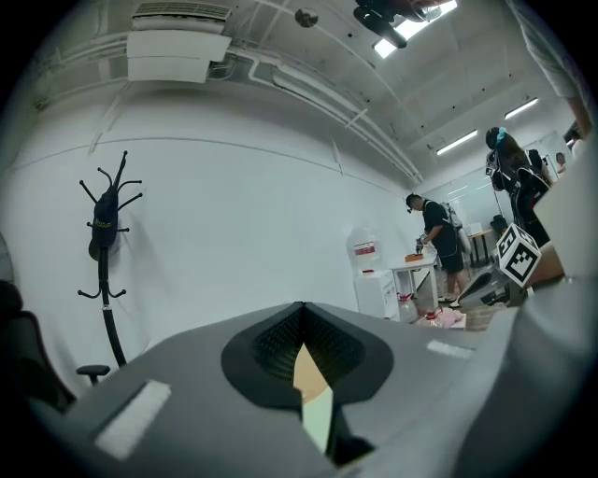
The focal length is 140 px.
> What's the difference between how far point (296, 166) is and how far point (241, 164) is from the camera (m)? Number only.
0.30
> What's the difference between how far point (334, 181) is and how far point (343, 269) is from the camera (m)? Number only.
0.29
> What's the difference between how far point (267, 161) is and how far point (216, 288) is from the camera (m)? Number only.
0.42
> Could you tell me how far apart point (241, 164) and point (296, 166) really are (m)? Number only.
0.53
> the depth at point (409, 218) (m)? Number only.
2.83
